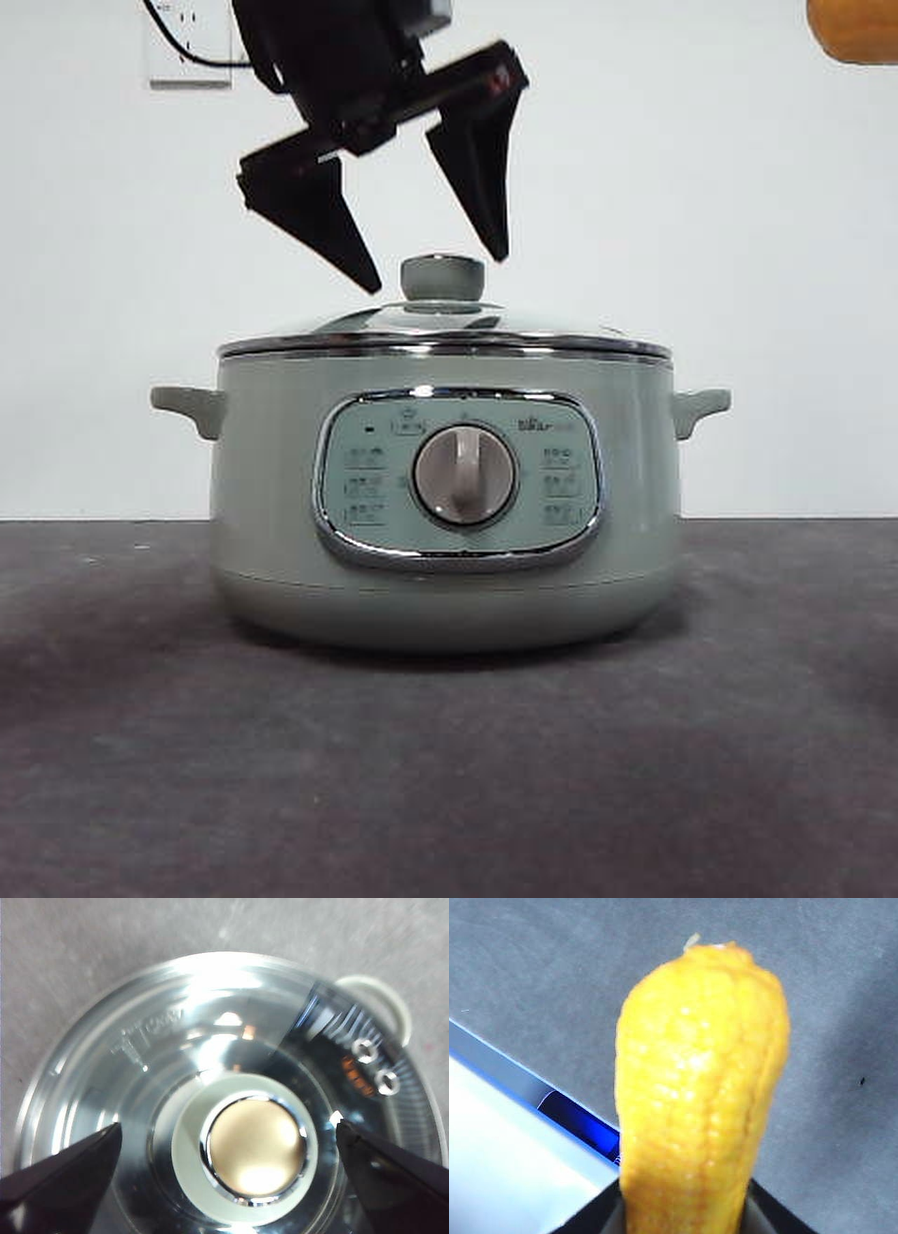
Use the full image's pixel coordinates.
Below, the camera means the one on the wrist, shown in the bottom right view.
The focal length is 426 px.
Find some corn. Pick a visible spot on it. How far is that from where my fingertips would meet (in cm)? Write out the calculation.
Where the fingertips would meet: at (692, 1207), depth ≈ 12.3 cm
Corn: at (695, 1135), depth ≈ 9.6 cm
Ahead = object depth - fingertip depth = 9.6 - 12.3 = -2.7 cm
Right of the fingertips ≈ 0.1 cm
Down from the fingertips ≈ -2.3 cm
Total distance = √(ahead² + right² + down²) = √((-2.7)² + 0.1² + (-2.3)²) = 3.5 cm
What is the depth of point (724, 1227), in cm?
10.9
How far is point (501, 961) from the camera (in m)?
0.35
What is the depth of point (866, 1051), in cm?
31.5
